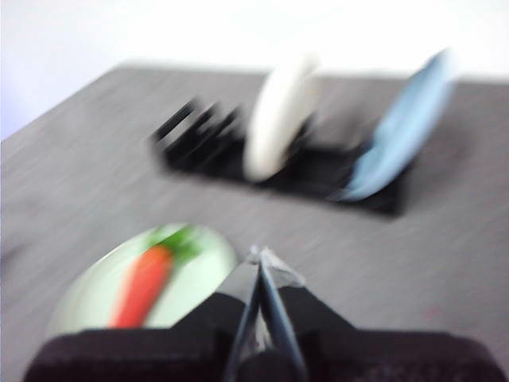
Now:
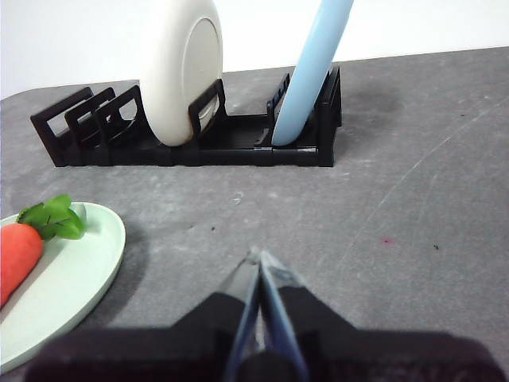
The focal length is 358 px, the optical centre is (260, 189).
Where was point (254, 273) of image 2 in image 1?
on the gripper
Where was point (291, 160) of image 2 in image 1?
[362, 207]
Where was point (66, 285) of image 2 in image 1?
[187, 303]
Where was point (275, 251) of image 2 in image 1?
[343, 303]
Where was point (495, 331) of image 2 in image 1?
out of view
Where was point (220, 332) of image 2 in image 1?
on the gripper
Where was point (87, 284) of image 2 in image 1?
hidden
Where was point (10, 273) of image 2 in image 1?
[150, 291]
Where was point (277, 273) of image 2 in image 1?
on the gripper
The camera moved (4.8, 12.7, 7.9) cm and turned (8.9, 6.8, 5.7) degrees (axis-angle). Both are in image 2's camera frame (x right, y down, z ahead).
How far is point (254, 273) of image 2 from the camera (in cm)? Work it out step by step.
Match in image 1: it moves with the camera, so can't triangulate
Estimated depth ≈ 10.9 cm
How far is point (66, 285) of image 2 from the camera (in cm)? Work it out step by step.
Match in image 1: (187, 303)
Lens distortion: small
With the camera's turn undone = (187, 303) rotated by (-8.9, -6.8, -5.7) degrees = (151, 383)
Shift in y = 383 − 285 = 98 px
Pixels from centre = 383 − 189 = 194 px
Depth = (focal length × move down − pixels from centre × move ahead) / shift = (358 × 12.7 − 194 × 7.9) / 98 = (4546.6 − 1532.6) / 98 = 3014 / 98 = 30.8 cm
